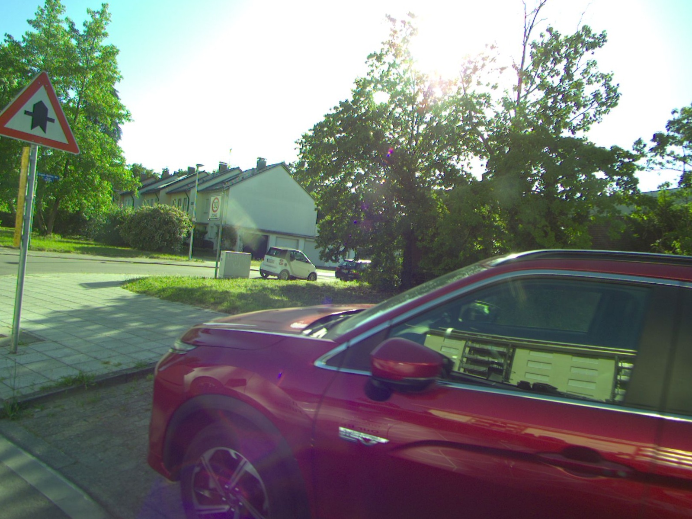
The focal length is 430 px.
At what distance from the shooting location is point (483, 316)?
1661mm

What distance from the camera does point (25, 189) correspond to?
25517mm

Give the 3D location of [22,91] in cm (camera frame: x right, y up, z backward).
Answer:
(-326, 162, -423)

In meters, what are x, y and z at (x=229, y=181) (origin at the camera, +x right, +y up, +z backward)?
(-12.19, 7.75, -44.25)

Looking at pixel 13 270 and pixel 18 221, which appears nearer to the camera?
pixel 13 270

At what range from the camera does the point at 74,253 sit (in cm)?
2016

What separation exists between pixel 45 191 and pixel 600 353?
3053 cm

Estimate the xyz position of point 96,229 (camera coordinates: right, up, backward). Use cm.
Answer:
(-1725, 202, -2894)

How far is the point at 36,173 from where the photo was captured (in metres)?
25.7

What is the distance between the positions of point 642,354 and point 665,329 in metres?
0.12

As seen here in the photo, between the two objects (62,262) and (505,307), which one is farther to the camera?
(62,262)

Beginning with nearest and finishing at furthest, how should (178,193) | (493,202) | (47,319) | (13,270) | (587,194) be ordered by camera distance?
(47,319) → (587,194) → (493,202) → (13,270) → (178,193)

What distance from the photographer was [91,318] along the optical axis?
6412 millimetres

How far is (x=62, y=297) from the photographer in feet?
25.9

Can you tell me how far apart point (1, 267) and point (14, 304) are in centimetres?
744

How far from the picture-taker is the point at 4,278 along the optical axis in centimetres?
993

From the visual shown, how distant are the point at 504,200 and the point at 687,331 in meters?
8.56

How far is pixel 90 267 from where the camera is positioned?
1563 cm

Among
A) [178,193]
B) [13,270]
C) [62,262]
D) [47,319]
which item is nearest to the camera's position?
[47,319]

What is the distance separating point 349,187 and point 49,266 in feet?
35.8

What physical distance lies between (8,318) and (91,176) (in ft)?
90.0

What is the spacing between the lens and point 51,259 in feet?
56.4
